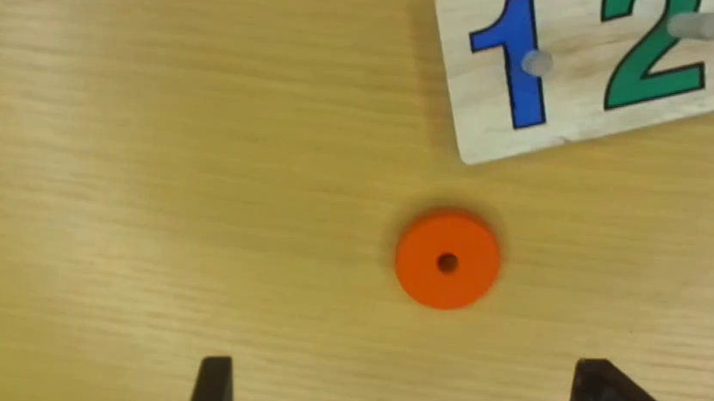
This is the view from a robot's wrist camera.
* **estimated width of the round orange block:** 0.037 meters.
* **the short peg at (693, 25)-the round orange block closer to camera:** The short peg.
